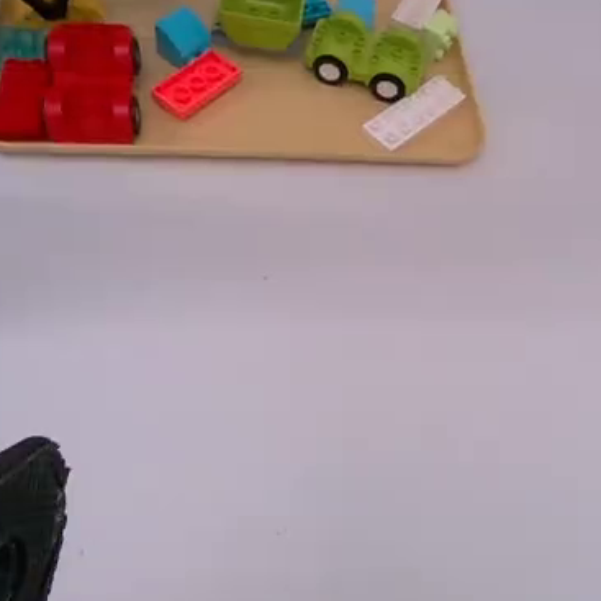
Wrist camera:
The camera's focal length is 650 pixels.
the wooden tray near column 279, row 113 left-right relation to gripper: Left
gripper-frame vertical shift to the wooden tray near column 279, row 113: 6.0 centimetres down
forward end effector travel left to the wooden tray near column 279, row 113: 41.8 centimetres
